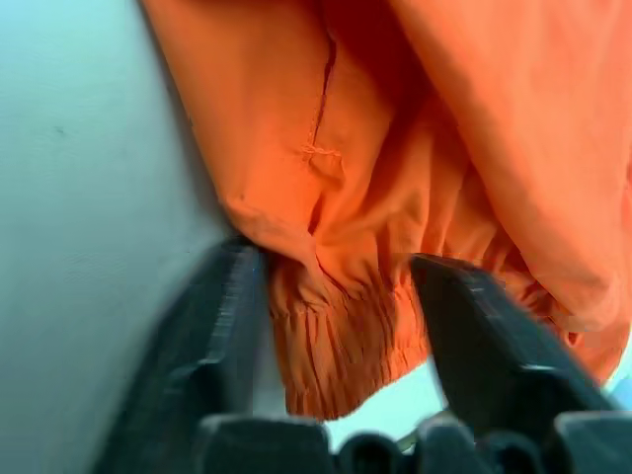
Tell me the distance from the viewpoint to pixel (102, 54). Looks like 7.0 centimeters.
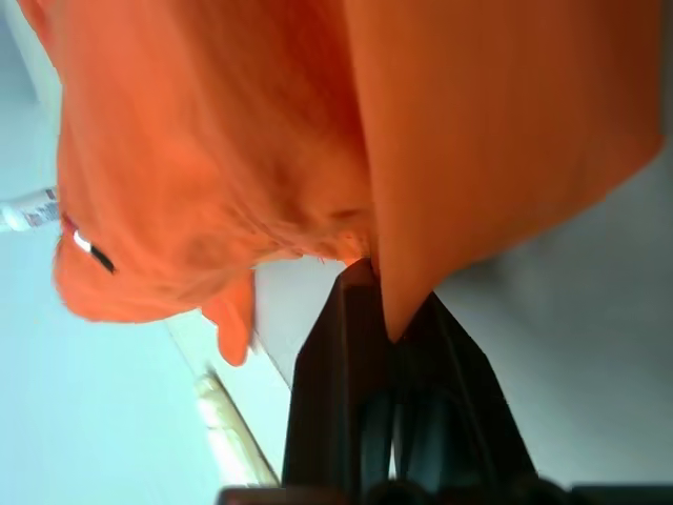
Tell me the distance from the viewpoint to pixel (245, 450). Looks like 41.1 centimeters.
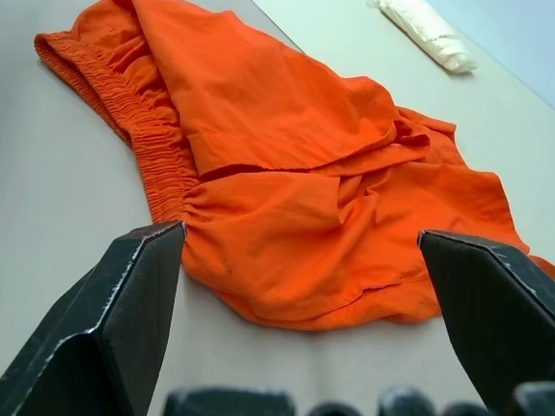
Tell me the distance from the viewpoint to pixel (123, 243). Looks like 7.3 centimeters.
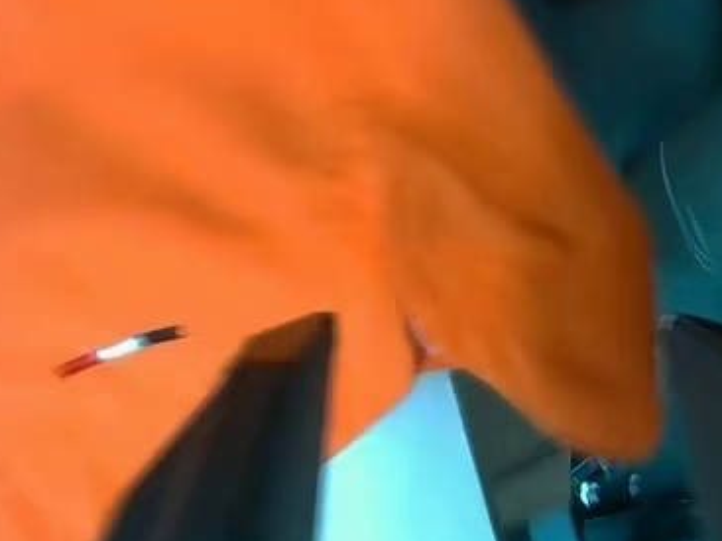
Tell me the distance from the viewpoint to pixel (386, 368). Looks like 17.4 centimeters.
